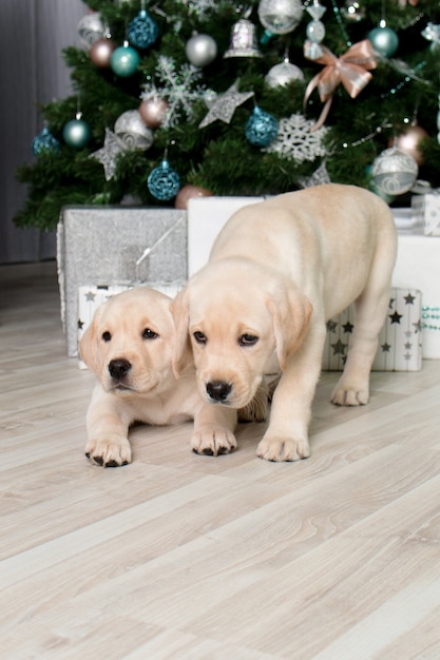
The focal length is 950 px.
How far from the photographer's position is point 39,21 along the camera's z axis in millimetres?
6008

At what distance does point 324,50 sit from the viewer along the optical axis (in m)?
3.35

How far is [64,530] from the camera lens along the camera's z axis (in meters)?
1.55

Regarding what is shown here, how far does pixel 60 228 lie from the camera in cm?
338

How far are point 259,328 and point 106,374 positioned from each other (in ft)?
1.19

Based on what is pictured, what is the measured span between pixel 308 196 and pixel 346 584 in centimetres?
129

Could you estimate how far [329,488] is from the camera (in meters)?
1.78

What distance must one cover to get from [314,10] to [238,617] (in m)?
2.59

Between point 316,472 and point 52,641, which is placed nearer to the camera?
point 52,641

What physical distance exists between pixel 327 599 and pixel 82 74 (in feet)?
9.34

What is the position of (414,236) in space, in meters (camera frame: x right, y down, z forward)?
(0.65, -0.31, 3.19)

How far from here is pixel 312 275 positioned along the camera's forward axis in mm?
2135

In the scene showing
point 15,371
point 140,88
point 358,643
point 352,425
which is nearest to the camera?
point 358,643

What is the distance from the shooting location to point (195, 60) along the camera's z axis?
346cm

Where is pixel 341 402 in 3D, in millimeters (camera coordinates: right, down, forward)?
(326, 194, 2551)

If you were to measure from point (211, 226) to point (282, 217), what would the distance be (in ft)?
3.42

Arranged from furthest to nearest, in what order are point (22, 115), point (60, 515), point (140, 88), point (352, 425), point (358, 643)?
point (22, 115)
point (140, 88)
point (352, 425)
point (60, 515)
point (358, 643)

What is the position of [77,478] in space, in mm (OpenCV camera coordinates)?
(-277, 288, 1843)

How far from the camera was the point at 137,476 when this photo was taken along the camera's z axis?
1.86 meters

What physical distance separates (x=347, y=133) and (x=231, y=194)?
487mm

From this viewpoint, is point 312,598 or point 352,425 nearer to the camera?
point 312,598

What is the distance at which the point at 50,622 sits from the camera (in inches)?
47.5

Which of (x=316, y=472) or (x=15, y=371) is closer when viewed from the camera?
(x=316, y=472)
